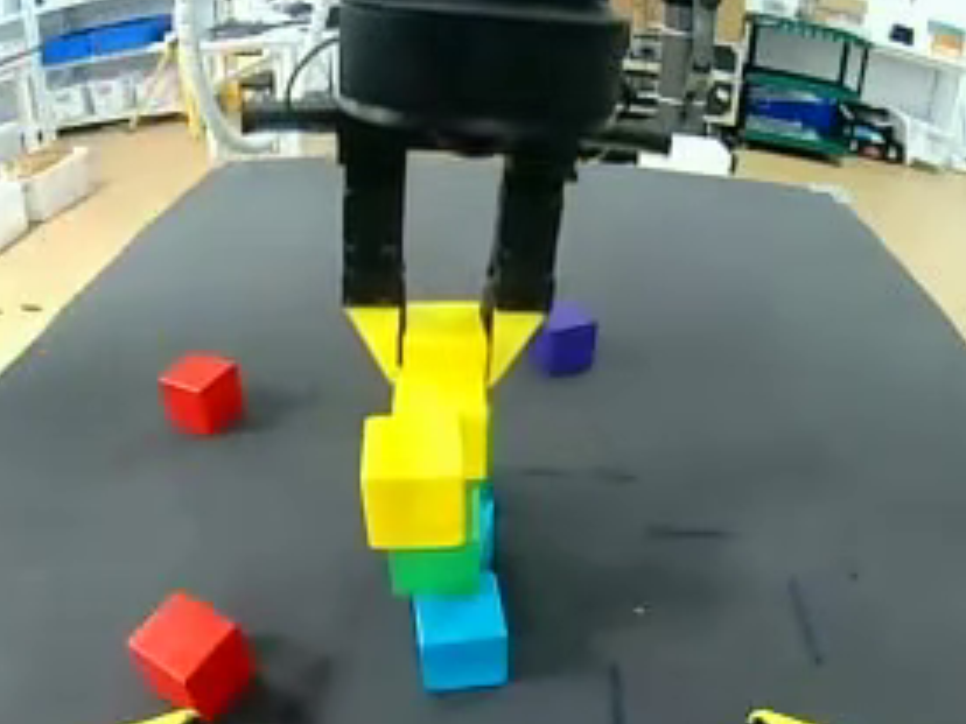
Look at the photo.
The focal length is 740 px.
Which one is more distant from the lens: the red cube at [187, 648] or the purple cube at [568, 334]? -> the purple cube
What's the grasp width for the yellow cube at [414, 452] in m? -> ~0.029 meters
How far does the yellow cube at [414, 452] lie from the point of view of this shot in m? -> ~0.218 meters
